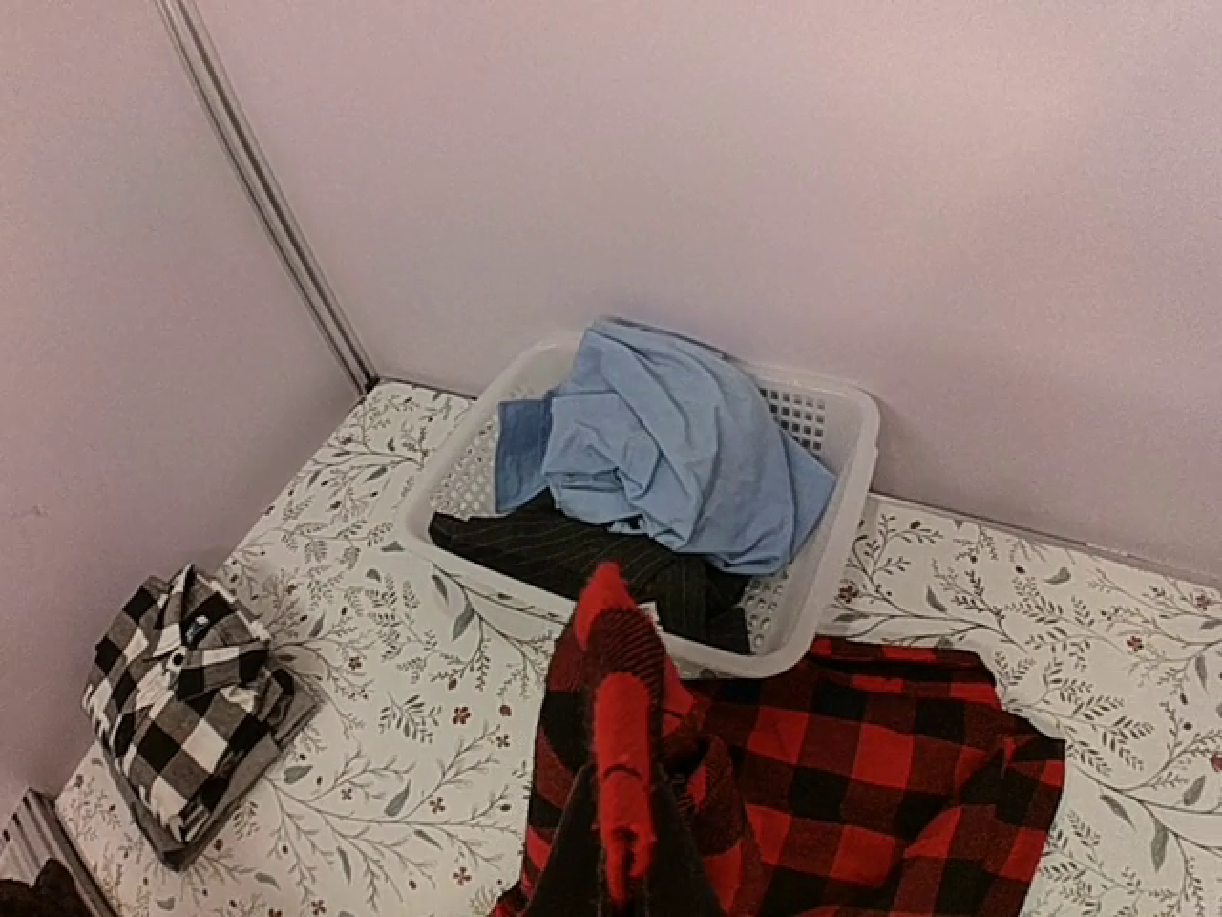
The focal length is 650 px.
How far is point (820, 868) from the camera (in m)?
0.35
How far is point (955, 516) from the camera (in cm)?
52.7
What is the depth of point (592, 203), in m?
0.50
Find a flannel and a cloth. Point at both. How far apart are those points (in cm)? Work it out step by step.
Flannel: at (184, 692), depth ≈ 46.2 cm
Cloth: at (663, 447), depth ≈ 49.8 cm
Offset in the image plane ≈ 46.9 cm
Depth offset = 49.8 - 46.2 = 3.6 cm
Distance = sqrt(offset in the image plane^2 + depth offset^2) = sqrt(46.9^2 + 3.6^2) = 47.0 cm
